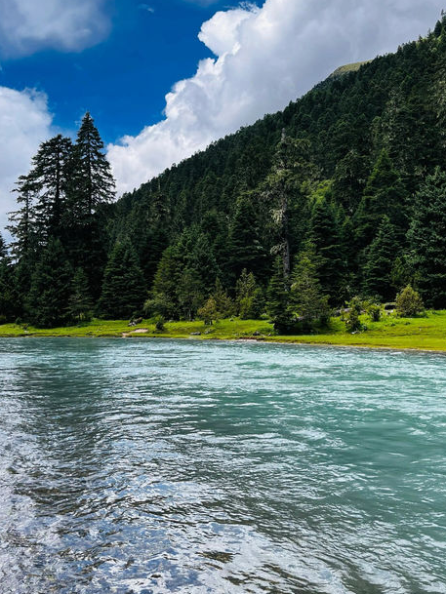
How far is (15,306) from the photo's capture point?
71.9 metres

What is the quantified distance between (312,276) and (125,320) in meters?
29.9

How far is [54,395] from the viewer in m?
18.6

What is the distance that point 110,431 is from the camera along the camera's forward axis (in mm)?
12508

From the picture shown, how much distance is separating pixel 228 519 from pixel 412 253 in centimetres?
5167

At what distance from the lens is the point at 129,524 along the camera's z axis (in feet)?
23.7

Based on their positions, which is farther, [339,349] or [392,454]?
[339,349]

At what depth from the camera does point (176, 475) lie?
927cm

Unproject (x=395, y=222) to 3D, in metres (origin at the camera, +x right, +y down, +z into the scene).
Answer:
(25.75, -11.04, 67.63)

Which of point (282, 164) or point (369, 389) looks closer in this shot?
point (369, 389)

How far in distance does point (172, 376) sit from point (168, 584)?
1712cm

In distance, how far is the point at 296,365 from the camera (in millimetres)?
25953

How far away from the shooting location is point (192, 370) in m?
25.0

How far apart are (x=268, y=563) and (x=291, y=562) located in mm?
277

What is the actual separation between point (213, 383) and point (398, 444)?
10.3m

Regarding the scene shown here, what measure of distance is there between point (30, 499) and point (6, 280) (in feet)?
243

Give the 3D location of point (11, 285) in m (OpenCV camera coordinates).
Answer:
(-32.34, -2.02, 74.79)

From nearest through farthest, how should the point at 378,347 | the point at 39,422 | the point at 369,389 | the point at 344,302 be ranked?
1. the point at 39,422
2. the point at 369,389
3. the point at 378,347
4. the point at 344,302

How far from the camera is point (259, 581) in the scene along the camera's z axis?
221 inches

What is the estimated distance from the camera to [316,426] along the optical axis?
12.7 metres

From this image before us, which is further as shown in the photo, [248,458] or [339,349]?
[339,349]

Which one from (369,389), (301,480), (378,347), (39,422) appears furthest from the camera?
(378,347)

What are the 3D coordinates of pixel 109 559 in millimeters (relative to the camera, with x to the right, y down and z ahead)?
(-1380, 3226, 6255)
